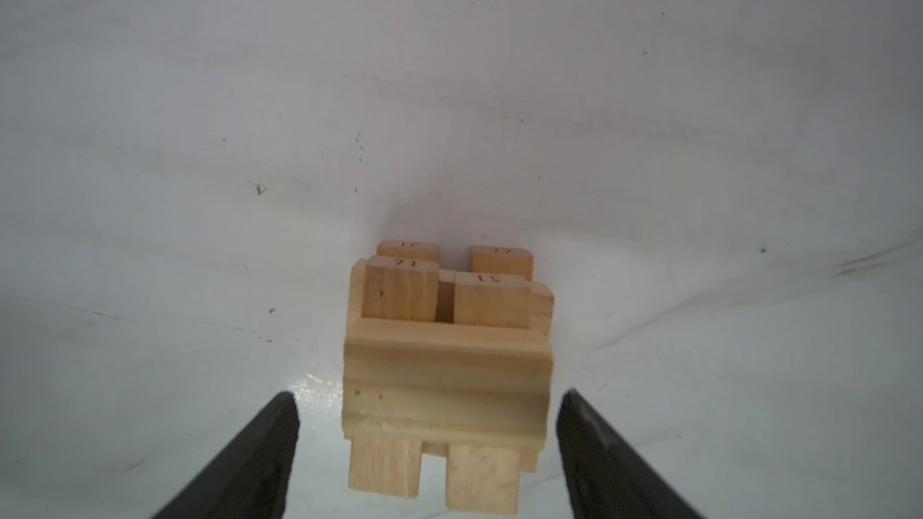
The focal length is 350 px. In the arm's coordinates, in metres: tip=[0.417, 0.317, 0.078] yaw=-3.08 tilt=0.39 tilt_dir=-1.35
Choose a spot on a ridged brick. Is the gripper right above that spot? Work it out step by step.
Ridged brick: at (446, 372)
Going straight down, the gripper lands at: (423, 399)
Offset right in the image ≈ 0.007 m
Offset up in the image ≈ 0.009 m
Image right, in the arm's axes = (cos(yaw), sin(yaw)) = (cos(-3.08), sin(-3.08)) = (-0.998, -0.062)
Image up, in the arm's axes = (-sin(yaw), cos(yaw)) = (0.062, -0.998)
Move = offset right · image right + offset up · image up = 0.007 · (-0.998, -0.062) + 0.009 · (0.062, -0.998) = (-0.006, -0.009) m
New position = tip + move = (0.417, 0.317) + (-0.006, -0.009) = (0.411, 0.308) m
Length of the move = √((-0.006)² + (-0.009)²) = 0.011 m
Lined up (within 0.02 m)? 0.011 < 0.02, so yes
